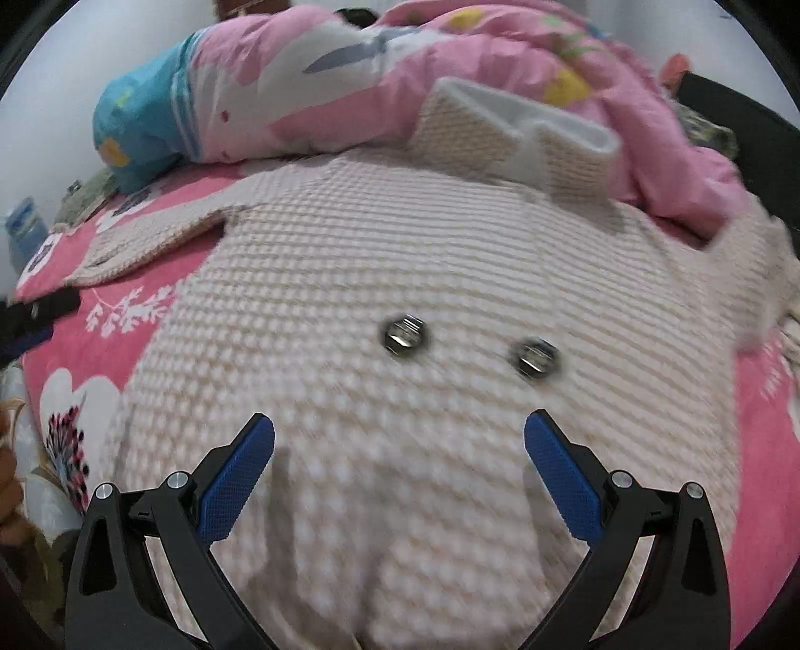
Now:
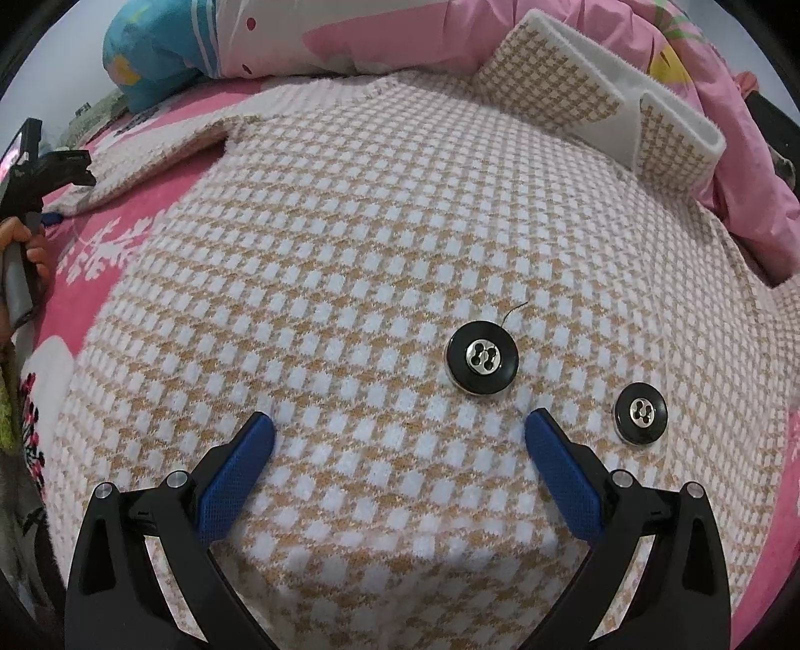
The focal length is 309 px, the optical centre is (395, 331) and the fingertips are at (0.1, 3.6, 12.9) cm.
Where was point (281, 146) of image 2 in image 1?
[266, 227]
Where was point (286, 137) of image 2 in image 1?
[269, 220]
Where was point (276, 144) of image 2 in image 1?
[262, 225]
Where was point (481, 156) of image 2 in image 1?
[412, 213]
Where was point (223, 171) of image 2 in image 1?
[226, 247]
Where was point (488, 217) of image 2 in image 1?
[420, 261]
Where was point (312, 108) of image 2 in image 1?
[284, 194]
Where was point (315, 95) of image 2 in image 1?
[284, 181]
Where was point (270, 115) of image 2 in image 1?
[254, 203]
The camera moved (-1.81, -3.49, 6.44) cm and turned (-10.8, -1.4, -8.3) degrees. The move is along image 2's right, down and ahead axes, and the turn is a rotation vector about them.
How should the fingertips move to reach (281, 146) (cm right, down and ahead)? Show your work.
Same point in image 1: (266, 227)
Lens distortion: too large to triangulate
Estimated depth: about 15.6 cm
Right of the camera: about -7.0 cm
Down from the camera: about -11.4 cm
From the fingertips = (right, down, depth) - fingertips = (-7.0, -11.4, 15.6) - (0.1, 3.6, 12.9) = (-7.1, -15.0, 2.7) cm
Between the fingers? no
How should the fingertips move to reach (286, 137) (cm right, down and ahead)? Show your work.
Same point in image 1: (269, 220)
Lens distortion: too large to triangulate
Estimated depth: about 16.1 cm
Right of the camera: about -7.0 cm
Down from the camera: about -12.5 cm
From the fingertips = (right, down, depth) - fingertips = (-7.0, -12.5, 16.1) - (0.1, 3.6, 12.9) = (-7.1, -16.1, 3.2) cm
Between the fingers? no
